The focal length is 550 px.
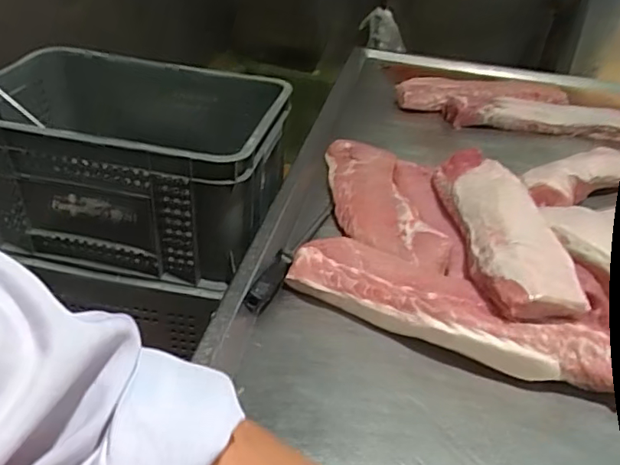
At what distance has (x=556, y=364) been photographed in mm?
694

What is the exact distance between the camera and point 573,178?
1.151 meters

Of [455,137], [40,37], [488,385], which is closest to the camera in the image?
[488,385]

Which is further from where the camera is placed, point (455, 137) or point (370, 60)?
point (370, 60)

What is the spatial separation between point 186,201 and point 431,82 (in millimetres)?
976

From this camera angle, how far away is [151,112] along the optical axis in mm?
1163

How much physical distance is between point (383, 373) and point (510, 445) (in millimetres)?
168

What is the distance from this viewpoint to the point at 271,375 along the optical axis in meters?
0.694

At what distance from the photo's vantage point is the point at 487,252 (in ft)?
2.586

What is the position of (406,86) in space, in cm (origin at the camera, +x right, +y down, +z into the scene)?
(27.4, -41.8, 157.9)

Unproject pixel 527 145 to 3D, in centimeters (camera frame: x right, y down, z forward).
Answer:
(59.1, -23.6, 150.3)

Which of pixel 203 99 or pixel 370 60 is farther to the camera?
pixel 370 60

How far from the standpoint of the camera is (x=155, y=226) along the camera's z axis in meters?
0.910

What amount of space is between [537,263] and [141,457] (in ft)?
2.007

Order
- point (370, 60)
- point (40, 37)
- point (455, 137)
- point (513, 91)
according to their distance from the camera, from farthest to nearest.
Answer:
point (370, 60) → point (513, 91) → point (455, 137) → point (40, 37)

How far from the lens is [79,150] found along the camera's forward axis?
0.829m

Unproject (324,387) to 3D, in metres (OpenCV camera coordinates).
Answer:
(0.018, 0.192, 0.685)

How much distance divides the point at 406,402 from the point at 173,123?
77.0 cm

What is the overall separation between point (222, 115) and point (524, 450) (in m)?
0.829

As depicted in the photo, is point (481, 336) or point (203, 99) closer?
point (481, 336)

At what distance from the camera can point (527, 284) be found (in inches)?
27.28

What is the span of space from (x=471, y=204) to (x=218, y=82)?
21.54 inches

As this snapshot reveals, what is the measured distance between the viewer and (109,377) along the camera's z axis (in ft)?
0.901
